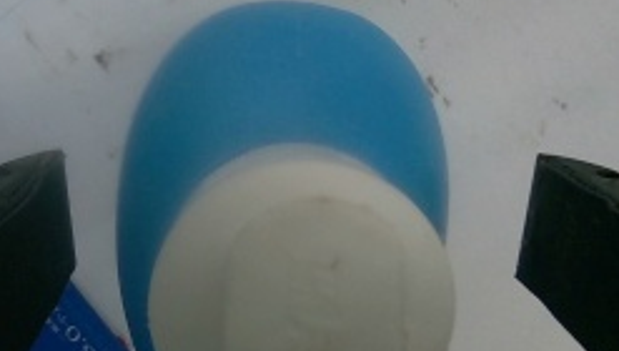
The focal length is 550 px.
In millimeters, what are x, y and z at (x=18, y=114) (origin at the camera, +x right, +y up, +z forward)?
(-129, 27, 226)

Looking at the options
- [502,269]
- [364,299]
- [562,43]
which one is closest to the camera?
[364,299]

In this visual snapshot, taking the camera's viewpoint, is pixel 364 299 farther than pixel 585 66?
No

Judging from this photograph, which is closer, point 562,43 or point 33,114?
point 33,114

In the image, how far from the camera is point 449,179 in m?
0.259

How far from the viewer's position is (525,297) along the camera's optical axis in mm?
277

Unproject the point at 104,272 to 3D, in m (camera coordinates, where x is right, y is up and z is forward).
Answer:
(-0.096, -0.045, 0.247)

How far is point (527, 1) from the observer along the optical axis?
0.804 feet

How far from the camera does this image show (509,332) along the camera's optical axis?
280 mm

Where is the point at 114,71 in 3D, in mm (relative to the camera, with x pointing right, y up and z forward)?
(-86, 45, 228)

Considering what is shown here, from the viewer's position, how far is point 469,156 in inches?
10.15

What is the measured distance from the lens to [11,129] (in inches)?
8.94

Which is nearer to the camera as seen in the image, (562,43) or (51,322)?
(51,322)

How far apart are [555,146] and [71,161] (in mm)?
219

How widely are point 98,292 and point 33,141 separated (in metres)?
0.076

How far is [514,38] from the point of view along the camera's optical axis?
24.8cm

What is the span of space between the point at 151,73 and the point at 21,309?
168 mm

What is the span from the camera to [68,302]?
0.233m

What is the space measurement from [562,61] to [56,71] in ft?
0.734

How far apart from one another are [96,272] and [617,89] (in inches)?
9.89

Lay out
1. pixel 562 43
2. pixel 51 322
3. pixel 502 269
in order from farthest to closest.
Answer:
1. pixel 502 269
2. pixel 562 43
3. pixel 51 322

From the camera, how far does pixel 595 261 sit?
86 millimetres

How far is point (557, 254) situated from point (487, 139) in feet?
0.555
